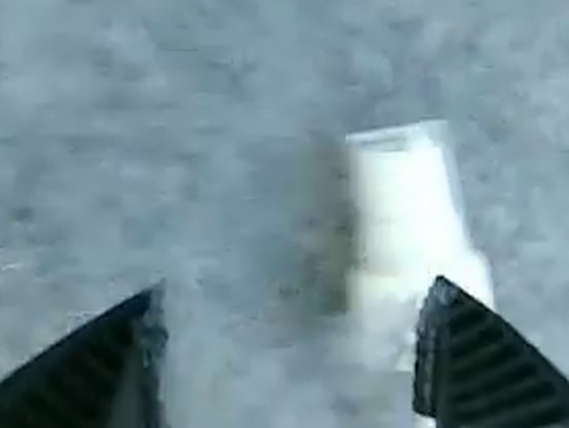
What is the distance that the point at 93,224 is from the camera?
0.537 feet

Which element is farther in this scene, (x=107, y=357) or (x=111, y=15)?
(x=111, y=15)

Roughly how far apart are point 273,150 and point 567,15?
0.054m

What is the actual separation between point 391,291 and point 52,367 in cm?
7.3

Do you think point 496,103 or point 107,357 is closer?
point 107,357

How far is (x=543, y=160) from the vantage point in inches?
6.54

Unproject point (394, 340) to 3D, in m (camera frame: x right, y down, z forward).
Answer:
(0.020, 0.023, 0.172)

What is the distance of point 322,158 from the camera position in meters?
0.164

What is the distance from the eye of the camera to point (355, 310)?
0.170 metres

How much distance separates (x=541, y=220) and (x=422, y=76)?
33 millimetres

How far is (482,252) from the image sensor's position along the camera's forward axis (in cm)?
16.9

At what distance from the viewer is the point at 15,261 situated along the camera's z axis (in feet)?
0.538

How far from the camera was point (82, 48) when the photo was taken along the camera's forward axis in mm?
157

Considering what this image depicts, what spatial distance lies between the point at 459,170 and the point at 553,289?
28mm

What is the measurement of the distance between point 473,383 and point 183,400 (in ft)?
0.244

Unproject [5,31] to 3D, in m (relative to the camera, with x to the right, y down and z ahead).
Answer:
(-0.048, -0.031, 0.155)

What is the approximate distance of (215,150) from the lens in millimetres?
162

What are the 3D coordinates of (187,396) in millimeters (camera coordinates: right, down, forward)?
(-18, 34, 172)

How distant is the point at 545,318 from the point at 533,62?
46mm

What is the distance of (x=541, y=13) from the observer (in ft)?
0.526
